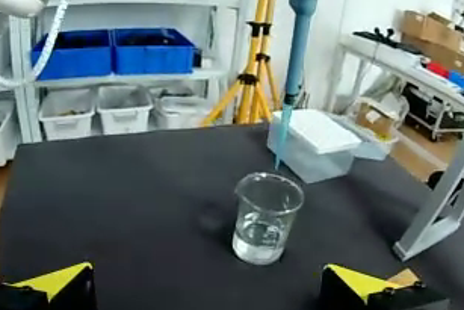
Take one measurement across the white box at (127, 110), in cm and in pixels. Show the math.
Physical size ≈ 29.1 cm
Opposite edges: (97, 110), (150, 110)
Size in the image = 150 - 97 = 53 px
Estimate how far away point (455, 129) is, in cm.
270.3
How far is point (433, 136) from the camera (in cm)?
268.8
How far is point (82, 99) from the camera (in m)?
1.84
